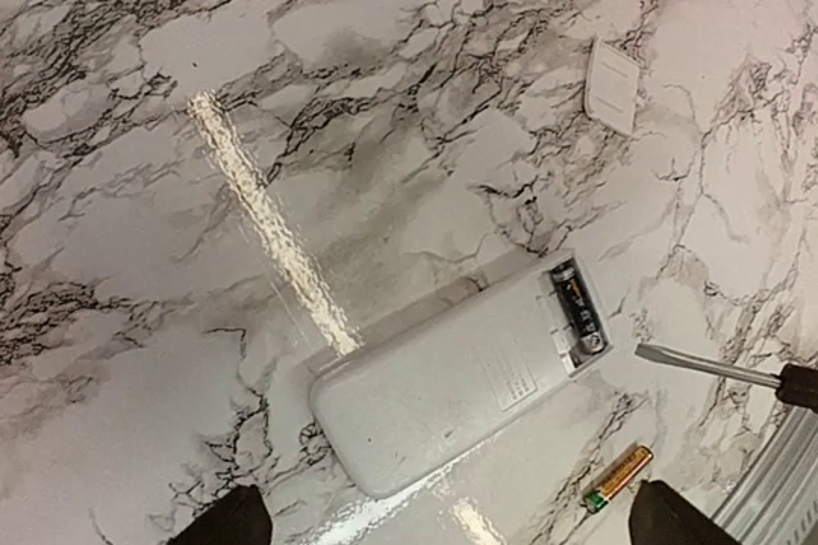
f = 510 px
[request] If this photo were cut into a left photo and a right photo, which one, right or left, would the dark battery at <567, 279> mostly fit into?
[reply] Right
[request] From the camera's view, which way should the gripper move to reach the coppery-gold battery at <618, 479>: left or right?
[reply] Right
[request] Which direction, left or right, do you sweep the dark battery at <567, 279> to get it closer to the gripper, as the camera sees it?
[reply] Left
